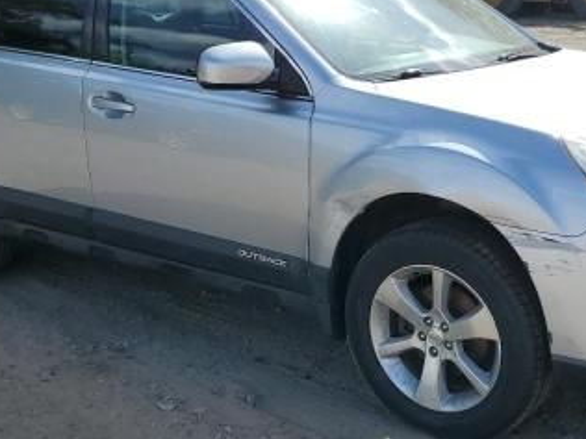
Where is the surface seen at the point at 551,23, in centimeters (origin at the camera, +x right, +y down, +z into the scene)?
(519, -395, 2132)

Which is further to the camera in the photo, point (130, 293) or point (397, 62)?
point (130, 293)

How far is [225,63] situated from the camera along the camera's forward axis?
12.8 ft

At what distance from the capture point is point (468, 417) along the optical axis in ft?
12.1

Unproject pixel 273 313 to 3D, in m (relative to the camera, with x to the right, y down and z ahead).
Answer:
(-0.09, 0.45, 5.13)

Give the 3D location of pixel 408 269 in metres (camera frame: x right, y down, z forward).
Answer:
(0.41, 0.17, 3.75)

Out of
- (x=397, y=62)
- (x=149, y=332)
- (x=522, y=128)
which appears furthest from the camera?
(x=149, y=332)

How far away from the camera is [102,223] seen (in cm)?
482

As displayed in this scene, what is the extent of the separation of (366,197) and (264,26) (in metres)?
0.83

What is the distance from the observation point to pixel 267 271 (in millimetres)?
4225

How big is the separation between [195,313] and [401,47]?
1694 millimetres

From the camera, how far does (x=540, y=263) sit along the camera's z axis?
3.41 meters

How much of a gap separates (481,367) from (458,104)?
3.02 ft

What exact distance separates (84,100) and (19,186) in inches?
27.2

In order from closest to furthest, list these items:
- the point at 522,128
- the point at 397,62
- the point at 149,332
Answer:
the point at 522,128 → the point at 397,62 → the point at 149,332

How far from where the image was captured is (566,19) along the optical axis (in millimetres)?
21909

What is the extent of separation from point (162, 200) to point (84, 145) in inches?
20.6

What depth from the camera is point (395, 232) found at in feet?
12.4

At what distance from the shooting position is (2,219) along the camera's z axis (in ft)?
17.5

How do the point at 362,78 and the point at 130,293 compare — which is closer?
the point at 362,78

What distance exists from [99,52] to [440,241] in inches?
76.1

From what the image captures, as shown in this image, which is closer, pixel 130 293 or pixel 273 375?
pixel 273 375

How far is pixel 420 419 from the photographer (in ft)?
12.6
